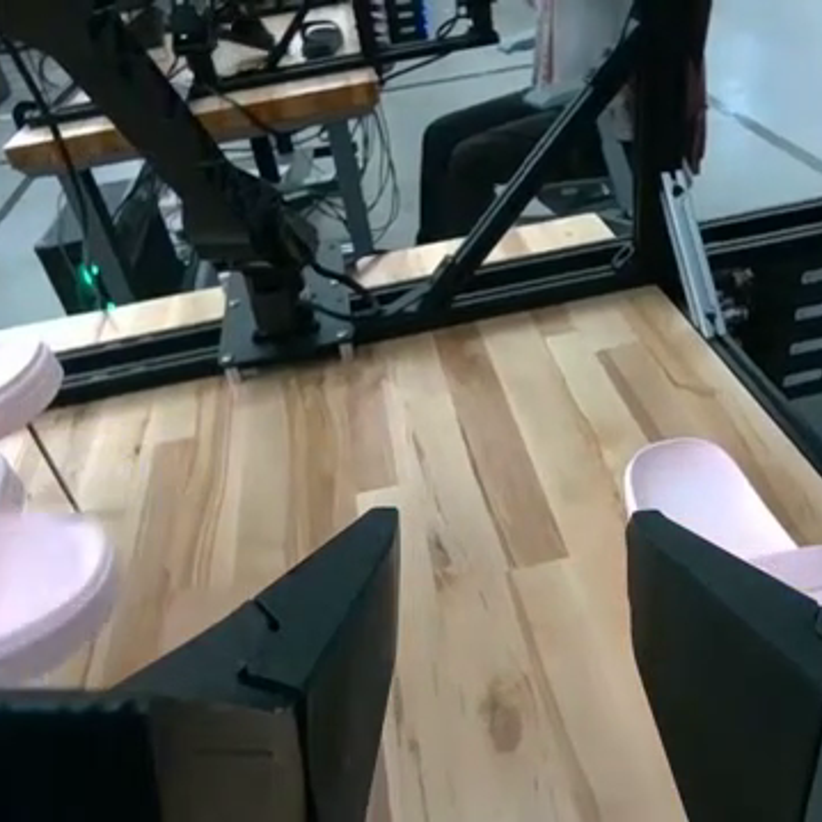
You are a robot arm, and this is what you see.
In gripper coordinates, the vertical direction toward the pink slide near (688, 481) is down.
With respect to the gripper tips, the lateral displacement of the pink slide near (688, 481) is 14.0 centimetres right.
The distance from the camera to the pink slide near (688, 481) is 48.4 centimetres.
